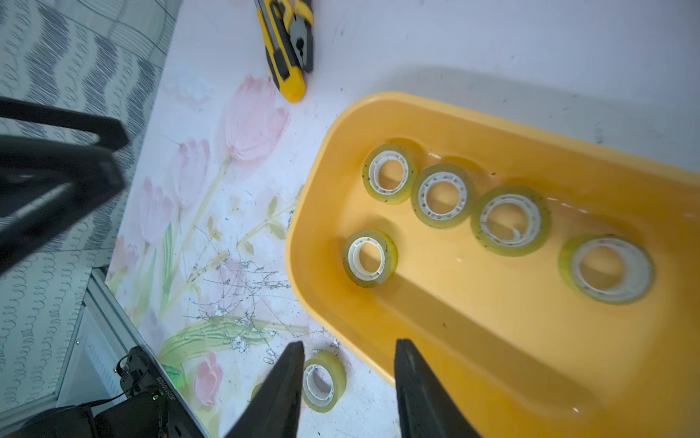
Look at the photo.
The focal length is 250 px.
Q1. How far is the fingertip position from the tape roll at pixel 322,399 (inches)? Digits only.
A1. 7.3

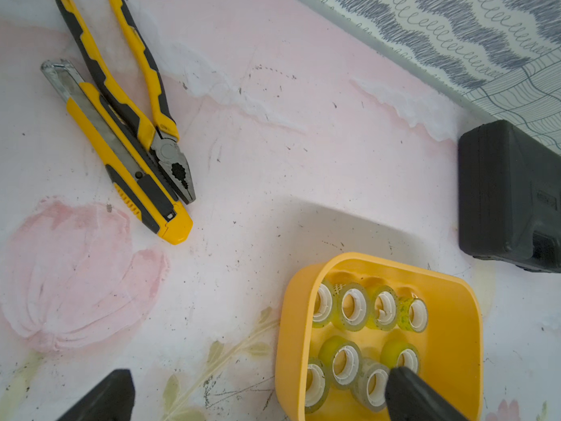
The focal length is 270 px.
Q2. How far is the fingertip position from the yellow utility knife at pixel 138,179 (inches)? Digits only.
A2. 7.1

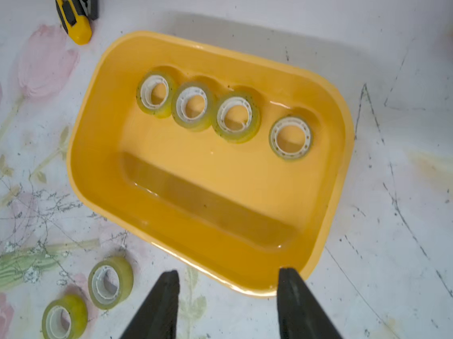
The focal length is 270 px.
Q3. How far is the fingertip position from the tape roll at pixel 64,318 (inches)? Digits only.
A3. 12.8

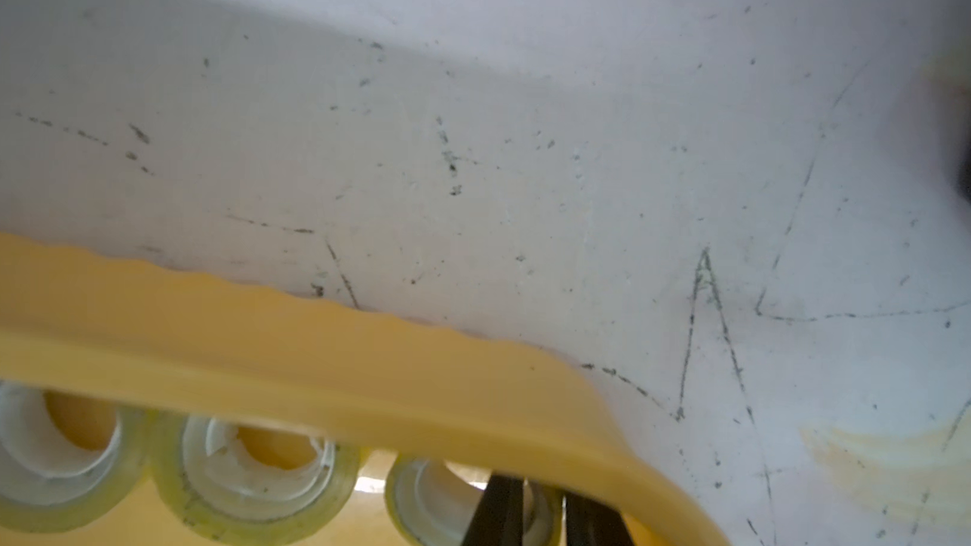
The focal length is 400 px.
Q4. How far is the fingertip position from the tape roll at pixel 245,502 (inches)? Digits only.
A4. 3.0

